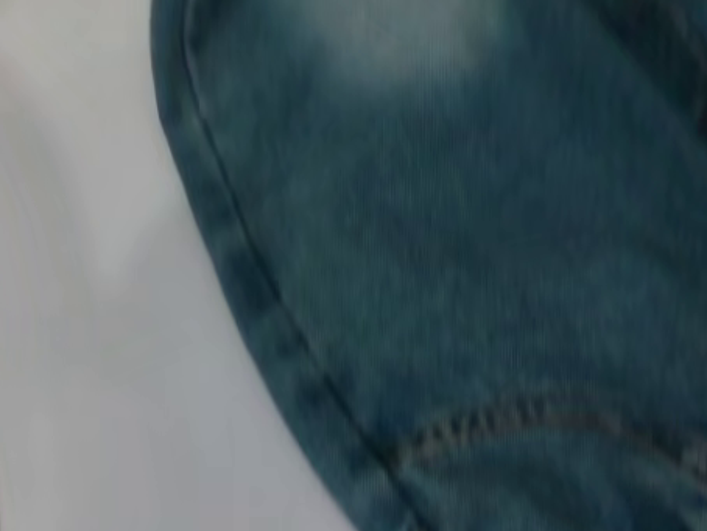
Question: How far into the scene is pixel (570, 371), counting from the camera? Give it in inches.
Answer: 12.3 inches.

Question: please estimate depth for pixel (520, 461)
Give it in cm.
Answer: 30.2 centimetres.

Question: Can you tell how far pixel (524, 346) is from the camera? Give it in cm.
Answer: 31.9 centimetres.

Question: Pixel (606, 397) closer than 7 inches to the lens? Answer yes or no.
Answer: No.

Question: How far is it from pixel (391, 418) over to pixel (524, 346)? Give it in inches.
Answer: 2.0 inches.

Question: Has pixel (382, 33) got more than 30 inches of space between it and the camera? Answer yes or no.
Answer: No.

